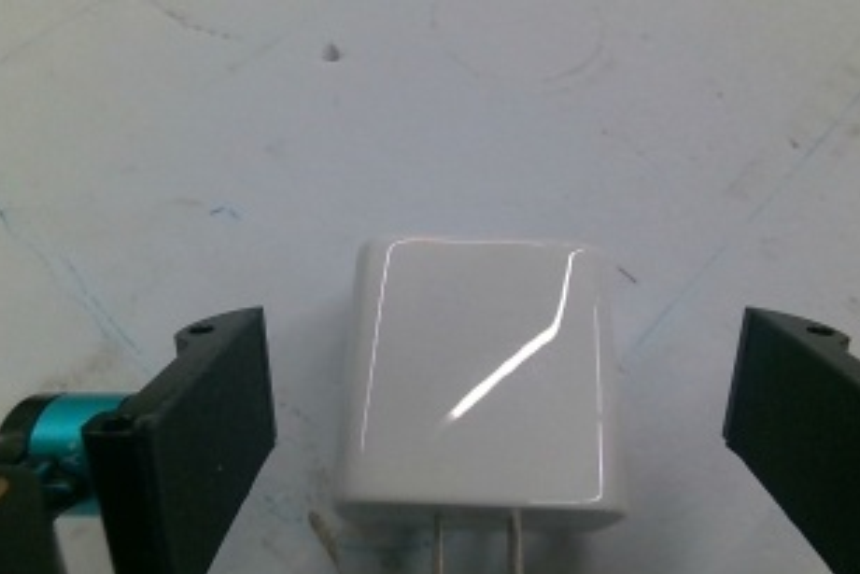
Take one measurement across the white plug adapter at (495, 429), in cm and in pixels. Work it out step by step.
Actual span ≈ 4.5 cm
Edges: (345, 426), (616, 433)
Span in the image = √((616 − 345)² + (433 − 426)²) = 271 px
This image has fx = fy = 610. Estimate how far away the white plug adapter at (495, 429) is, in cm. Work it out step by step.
Distance = focal length × actual span ÷ span in the image = 610 × 4.5 ÷ 271 = 10.1 cm
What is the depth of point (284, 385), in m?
0.124
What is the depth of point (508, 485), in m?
0.096
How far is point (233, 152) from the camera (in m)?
0.151
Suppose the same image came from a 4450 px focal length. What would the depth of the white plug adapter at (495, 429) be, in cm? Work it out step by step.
Distance = focal length × actual span ÷ span in the image = 4450 × 4.5 ÷ 271 = 73.9 cm
